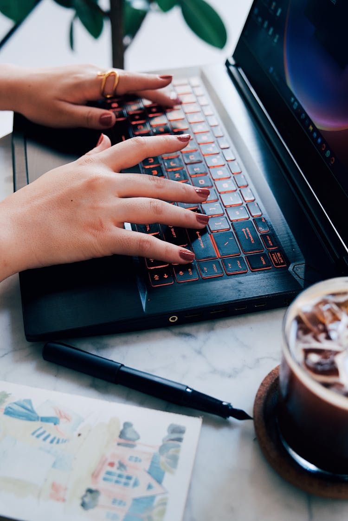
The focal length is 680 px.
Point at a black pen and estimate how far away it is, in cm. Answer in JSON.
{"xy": [138, 379], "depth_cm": 52.5}
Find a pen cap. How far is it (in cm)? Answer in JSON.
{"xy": [80, 360], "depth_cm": 53.4}
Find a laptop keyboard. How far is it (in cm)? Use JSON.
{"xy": [200, 169], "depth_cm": 66.7}
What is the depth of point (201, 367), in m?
0.546
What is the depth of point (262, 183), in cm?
65.1
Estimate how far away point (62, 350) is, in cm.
53.7
